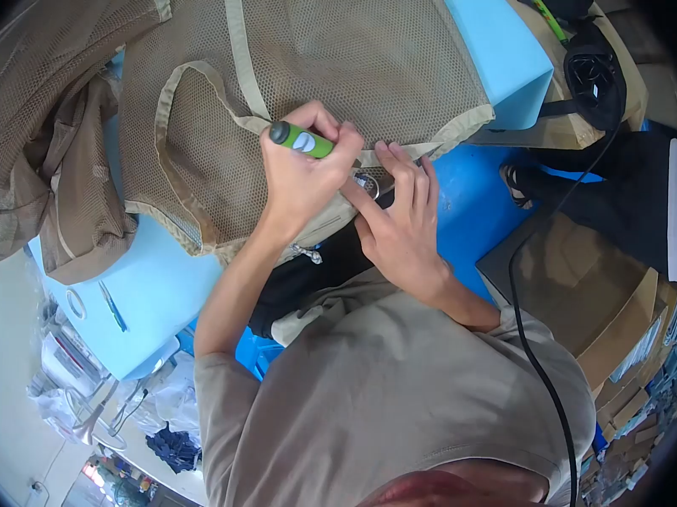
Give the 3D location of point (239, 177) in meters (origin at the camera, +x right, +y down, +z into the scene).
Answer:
(-0.117, -0.091, 0.285)

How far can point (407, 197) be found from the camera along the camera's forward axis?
0.251 m

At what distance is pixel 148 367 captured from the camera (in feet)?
2.221

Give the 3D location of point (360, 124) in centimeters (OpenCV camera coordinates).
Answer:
(2.5, -13.6, 25.0)

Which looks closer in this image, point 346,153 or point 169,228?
point 346,153

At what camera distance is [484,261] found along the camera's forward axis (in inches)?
41.37

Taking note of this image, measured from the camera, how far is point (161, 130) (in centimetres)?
24.3

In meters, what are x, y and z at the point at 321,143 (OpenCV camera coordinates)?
(-0.014, -0.096, 0.213)

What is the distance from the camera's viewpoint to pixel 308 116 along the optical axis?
197mm

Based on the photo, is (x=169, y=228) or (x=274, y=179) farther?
(x=169, y=228)

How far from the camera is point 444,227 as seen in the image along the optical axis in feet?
3.455

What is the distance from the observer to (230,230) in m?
0.306

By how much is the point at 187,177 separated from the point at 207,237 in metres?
0.091

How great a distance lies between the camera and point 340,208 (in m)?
0.288

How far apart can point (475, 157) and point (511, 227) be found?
374 mm

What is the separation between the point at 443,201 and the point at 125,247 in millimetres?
1059

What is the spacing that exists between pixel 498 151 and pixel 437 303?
39.60 inches

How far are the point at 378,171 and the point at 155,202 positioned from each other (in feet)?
0.945

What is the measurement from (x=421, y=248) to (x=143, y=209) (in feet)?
1.195

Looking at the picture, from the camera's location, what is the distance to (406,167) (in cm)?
23.9
